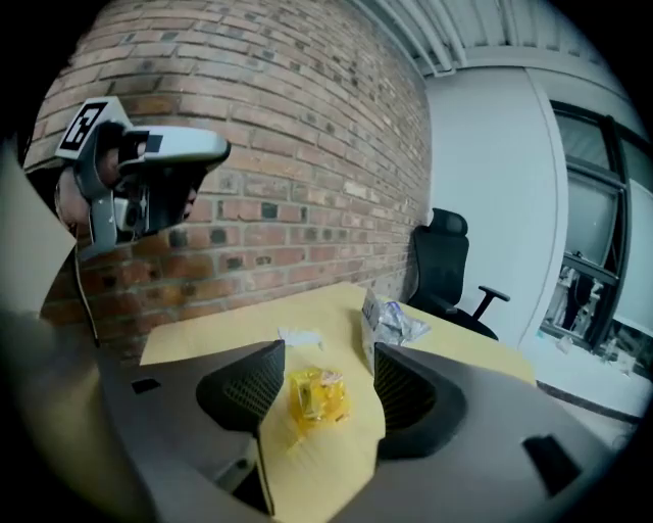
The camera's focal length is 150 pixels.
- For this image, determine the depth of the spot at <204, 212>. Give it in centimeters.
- 26 centimeters.
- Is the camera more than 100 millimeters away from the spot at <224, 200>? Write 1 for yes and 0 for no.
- 1
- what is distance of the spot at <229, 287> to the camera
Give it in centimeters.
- 33 centimeters.
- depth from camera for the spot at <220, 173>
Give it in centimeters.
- 26 centimeters.
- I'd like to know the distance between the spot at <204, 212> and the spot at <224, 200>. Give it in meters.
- 0.05 meters.
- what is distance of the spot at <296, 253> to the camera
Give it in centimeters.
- 44 centimeters.
